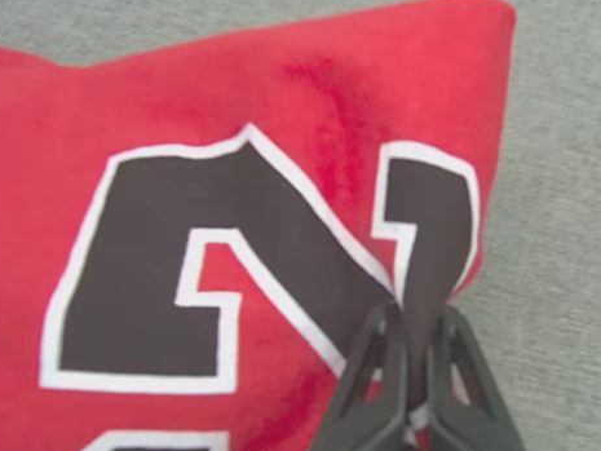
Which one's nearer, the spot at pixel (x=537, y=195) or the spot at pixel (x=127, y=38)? The spot at pixel (x=537, y=195) is in front.
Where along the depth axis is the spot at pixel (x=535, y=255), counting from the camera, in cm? 14.8 cm, roughly.
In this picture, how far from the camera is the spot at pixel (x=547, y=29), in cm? 18.8 cm, roughly.
